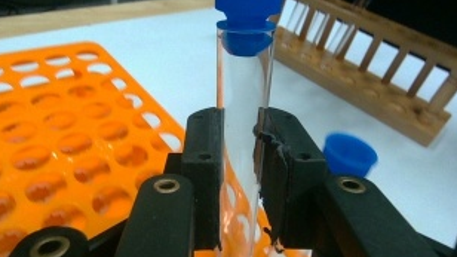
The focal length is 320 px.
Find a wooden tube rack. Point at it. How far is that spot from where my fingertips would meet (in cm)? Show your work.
Where the fingertips would meet: pixel (236, 146), depth ≈ 11.4 cm
Wooden tube rack: pixel (416, 115), depth ≈ 33.3 cm
Ahead = object depth − fingertip depth = 33.3 − 11.4 = 21.9 cm
Right of the fingertips ≈ 20.6 cm
Down from the fingertips ≈ -1.8 cm
Straight-line distance = √(ahead² + right² + down²) = √(21.9² + 20.6² + (-1.8)²) = 30.1 cm
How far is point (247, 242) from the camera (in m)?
0.096
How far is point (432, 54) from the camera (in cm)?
28.8
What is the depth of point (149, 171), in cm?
17.1
